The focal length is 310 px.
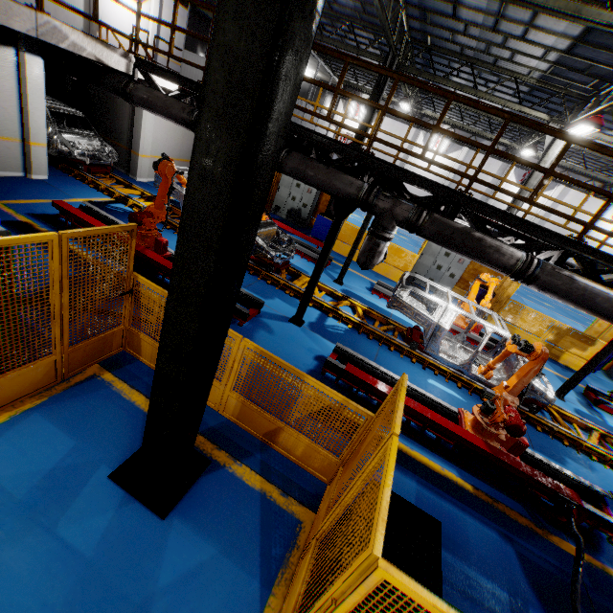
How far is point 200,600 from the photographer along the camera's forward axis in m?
2.98

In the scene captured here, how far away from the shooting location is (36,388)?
4.05 meters

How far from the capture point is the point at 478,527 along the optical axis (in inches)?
187

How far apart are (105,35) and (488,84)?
20200 millimetres

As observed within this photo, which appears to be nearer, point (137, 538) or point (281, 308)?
point (137, 538)

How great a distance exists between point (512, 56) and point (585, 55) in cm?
243

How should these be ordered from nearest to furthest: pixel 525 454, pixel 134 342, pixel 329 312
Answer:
1. pixel 134 342
2. pixel 525 454
3. pixel 329 312

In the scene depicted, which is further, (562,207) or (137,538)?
(562,207)

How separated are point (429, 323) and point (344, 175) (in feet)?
13.9

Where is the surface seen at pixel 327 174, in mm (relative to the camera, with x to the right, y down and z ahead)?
(396, -2534, 5898)

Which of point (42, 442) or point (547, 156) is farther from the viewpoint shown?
point (547, 156)

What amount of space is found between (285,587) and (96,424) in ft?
9.88

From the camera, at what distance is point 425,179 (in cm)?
577

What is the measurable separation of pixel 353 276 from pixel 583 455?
337 inches

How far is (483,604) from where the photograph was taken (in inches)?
151

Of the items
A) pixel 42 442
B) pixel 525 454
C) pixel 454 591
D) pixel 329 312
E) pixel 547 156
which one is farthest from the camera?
pixel 547 156

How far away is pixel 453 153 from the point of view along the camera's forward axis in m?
26.8

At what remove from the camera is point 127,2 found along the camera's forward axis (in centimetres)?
1677

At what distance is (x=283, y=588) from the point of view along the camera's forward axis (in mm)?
3279

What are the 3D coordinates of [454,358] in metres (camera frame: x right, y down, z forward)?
(4.14, 1.46, 8.57)

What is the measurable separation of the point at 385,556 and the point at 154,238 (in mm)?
7530

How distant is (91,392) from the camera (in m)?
4.36

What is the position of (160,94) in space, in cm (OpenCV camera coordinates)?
(-321, -466, 673)
